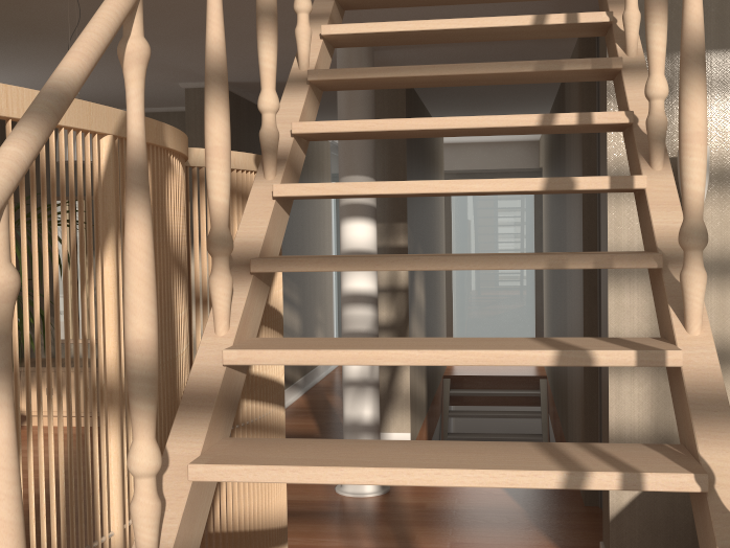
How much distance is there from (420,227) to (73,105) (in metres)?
5.34

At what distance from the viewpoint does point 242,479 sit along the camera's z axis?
158 cm

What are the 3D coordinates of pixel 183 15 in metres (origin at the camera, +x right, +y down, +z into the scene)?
(-0.82, -1.17, 4.19)

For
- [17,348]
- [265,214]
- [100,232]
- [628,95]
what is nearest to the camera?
[17,348]

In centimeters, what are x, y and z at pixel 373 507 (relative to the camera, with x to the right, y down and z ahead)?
(5, 120, 475)

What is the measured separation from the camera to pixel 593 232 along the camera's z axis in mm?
4641

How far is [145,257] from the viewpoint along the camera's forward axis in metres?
1.46

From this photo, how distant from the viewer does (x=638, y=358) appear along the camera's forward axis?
168 centimetres

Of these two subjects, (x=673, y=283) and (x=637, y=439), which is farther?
(x=637, y=439)

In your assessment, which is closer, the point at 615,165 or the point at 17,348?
the point at 17,348

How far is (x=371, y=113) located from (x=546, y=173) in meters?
3.97

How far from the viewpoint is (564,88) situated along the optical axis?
593 centimetres

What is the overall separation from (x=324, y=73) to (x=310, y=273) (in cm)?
616

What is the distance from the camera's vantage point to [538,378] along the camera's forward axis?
29.4ft

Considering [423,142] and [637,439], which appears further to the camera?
[423,142]

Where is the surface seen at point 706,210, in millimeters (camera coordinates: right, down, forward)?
(1278, -237, 3455)

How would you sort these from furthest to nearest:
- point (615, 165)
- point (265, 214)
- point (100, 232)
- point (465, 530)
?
point (465, 530)
point (615, 165)
point (265, 214)
point (100, 232)

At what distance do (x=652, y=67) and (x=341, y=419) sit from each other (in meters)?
5.19

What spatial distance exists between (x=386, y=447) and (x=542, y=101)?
5878mm

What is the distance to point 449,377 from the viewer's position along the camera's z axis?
909 cm

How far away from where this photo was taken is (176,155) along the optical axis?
207 cm

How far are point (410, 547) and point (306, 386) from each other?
4.37m

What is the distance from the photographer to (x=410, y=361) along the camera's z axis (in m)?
1.74
